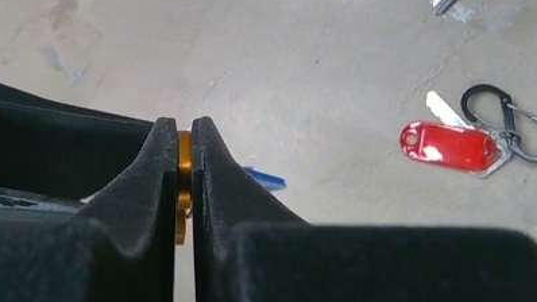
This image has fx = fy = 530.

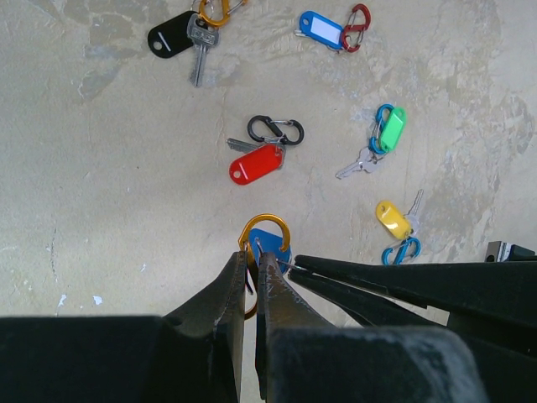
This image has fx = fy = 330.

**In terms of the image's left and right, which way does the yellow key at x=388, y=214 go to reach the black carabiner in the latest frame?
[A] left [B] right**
[A] left

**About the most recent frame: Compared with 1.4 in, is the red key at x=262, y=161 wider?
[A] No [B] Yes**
[A] No

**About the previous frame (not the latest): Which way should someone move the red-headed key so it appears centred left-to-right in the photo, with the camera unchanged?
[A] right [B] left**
[B] left

